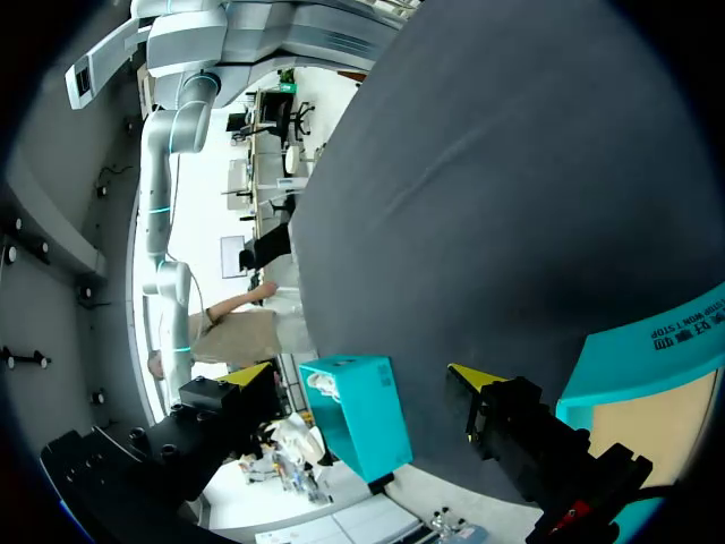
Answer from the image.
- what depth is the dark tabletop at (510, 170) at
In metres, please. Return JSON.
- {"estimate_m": 0.237}
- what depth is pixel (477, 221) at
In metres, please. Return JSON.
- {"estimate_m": 0.298}
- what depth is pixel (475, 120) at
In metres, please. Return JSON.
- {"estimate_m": 0.259}
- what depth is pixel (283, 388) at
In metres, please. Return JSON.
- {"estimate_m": 2.521}
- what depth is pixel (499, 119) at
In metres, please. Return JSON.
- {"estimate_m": 0.227}
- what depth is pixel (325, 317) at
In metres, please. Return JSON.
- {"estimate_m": 0.858}
